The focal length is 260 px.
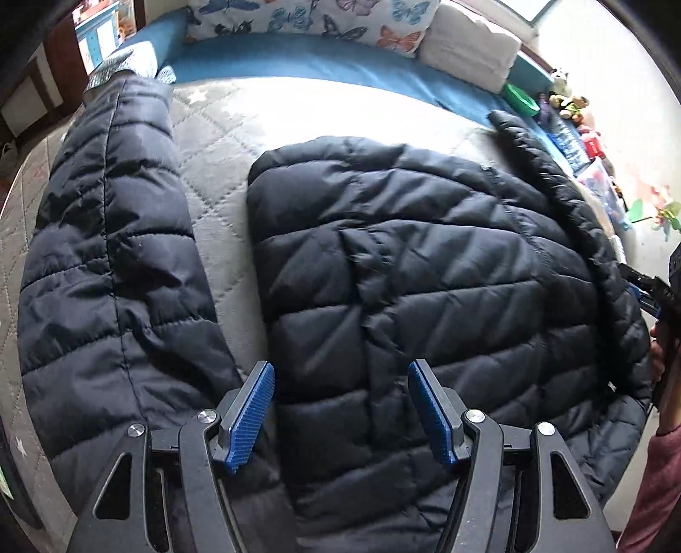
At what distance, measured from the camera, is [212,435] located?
0.07 meters

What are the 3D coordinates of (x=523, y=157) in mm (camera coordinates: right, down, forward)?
(258, -193, 260)

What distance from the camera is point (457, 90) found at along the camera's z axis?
0.99m

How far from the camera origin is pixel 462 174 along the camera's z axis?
212 mm

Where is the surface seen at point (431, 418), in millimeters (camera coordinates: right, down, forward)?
(32, 43, 81)

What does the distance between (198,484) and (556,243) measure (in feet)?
1.09

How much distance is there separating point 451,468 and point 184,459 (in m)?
0.08

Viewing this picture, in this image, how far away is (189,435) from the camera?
0.06 m

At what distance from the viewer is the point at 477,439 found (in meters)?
0.06

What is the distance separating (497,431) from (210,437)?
0.09 m

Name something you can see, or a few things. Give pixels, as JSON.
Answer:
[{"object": "large dark navy puffer jacket", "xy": [404, 264]}]

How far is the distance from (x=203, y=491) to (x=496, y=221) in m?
0.26

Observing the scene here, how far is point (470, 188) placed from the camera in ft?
0.68

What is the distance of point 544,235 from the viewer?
210 mm

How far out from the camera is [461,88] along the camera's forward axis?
100.8cm
